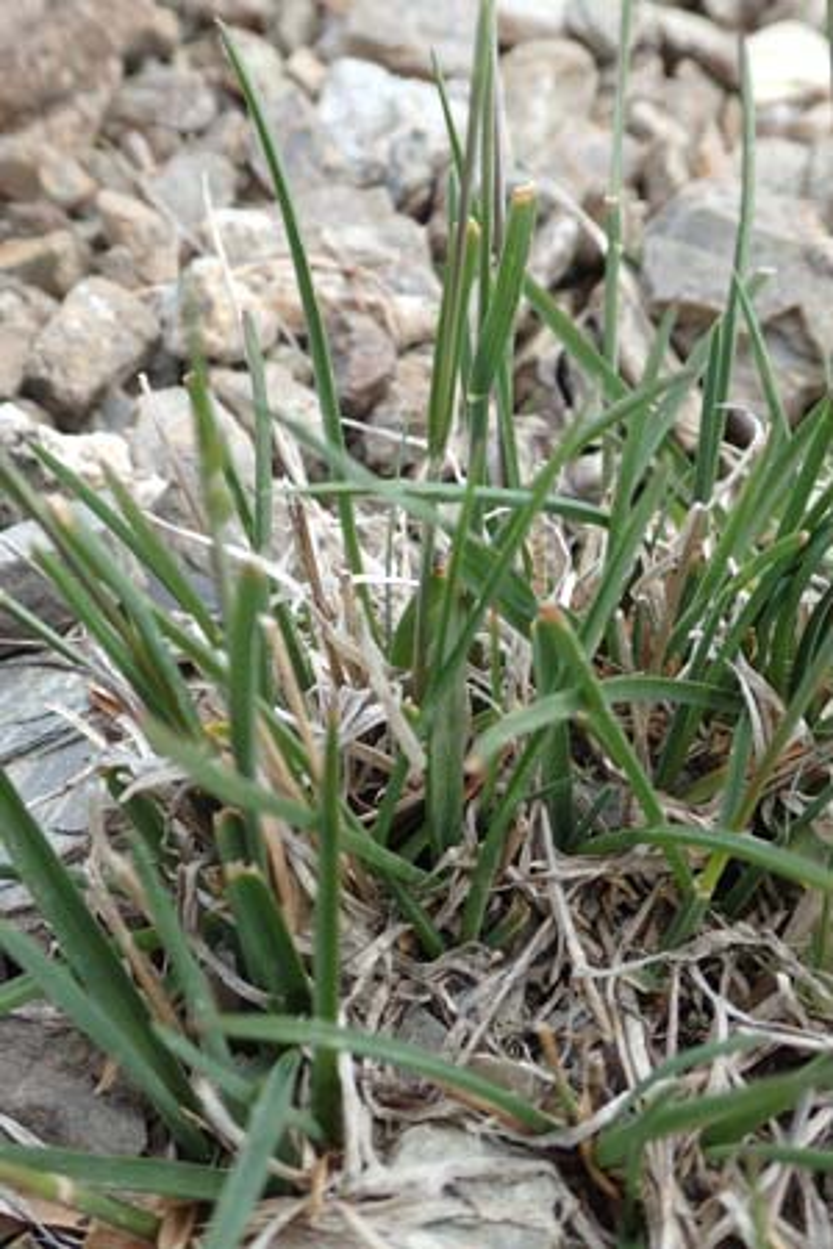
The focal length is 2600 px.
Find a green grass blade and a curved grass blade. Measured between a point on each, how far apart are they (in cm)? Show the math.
Green grass blade: pixel (329, 942), depth ≈ 30.1 cm
Curved grass blade: pixel (395, 1058), depth ≈ 30.0 cm
Offset in the image plane ≈ 1.5 cm
Depth offset = 30.1 − 30.0 = 0.1 cm
Distance = √(offset in the image plane² + depth offset²) = √(1.5² + 0.1²) = 1.5 cm
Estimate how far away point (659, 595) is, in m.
0.375
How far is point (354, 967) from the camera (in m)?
0.338
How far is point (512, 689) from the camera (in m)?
0.357
